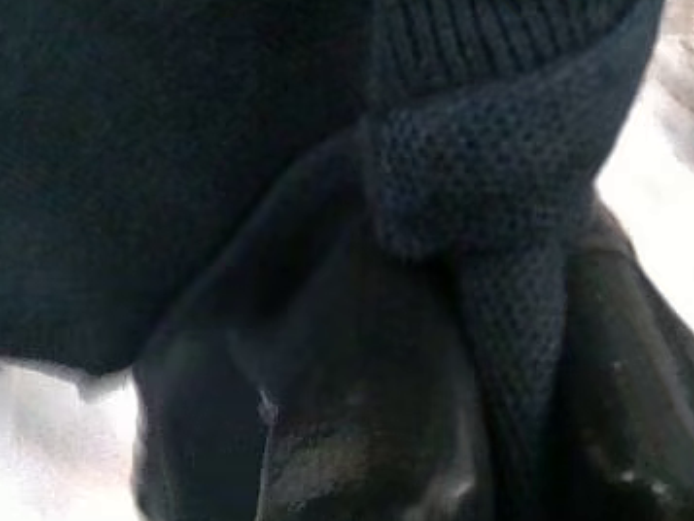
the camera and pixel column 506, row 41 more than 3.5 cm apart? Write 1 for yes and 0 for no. 1
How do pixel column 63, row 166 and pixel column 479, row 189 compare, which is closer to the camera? pixel column 479, row 189
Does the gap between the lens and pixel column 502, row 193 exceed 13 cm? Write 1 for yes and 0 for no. 0
